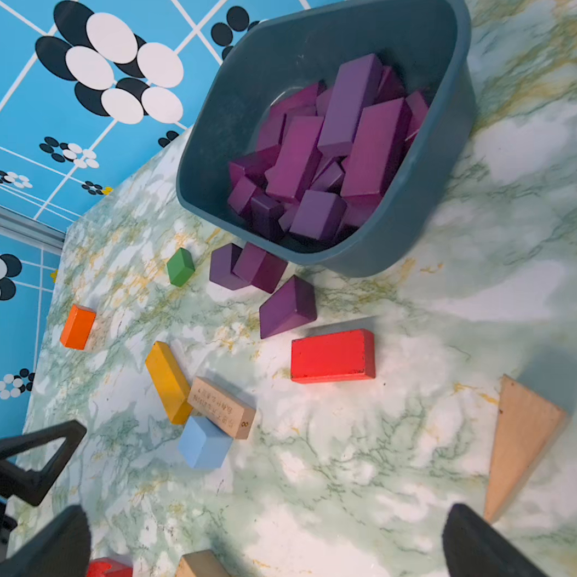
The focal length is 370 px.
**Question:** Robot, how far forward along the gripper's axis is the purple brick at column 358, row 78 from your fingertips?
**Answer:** About 0.232 meters along the axis.

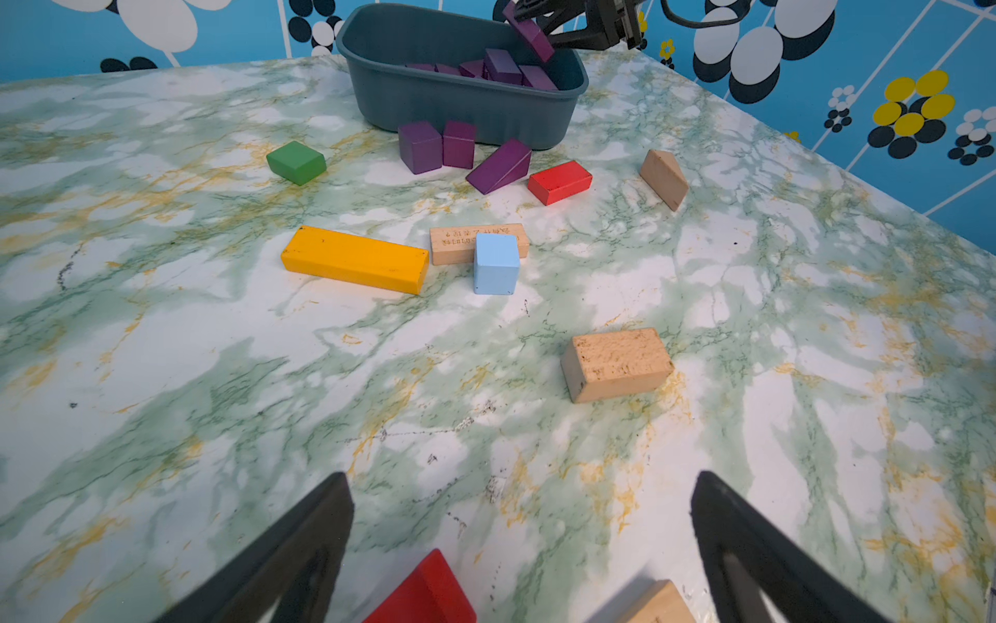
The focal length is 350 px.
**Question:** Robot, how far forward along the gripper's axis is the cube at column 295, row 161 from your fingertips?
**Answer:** About 0.239 meters along the axis.

